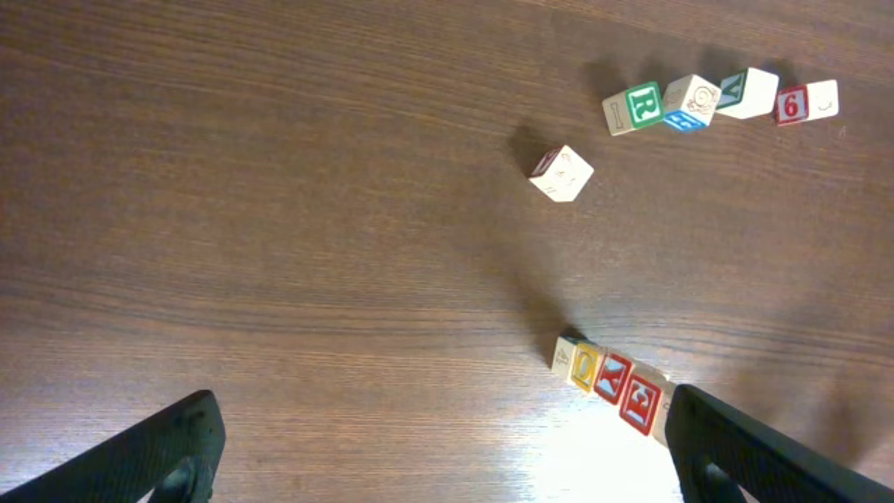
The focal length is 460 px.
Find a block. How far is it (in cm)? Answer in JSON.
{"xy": [563, 172], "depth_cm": 33.1}
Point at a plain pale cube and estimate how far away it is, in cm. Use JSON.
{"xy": [690, 95], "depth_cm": 34.9}
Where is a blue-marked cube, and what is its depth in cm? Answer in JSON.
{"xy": [680, 120], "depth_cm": 36.5}
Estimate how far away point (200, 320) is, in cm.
31.4
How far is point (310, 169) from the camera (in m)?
0.323
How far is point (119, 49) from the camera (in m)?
0.291
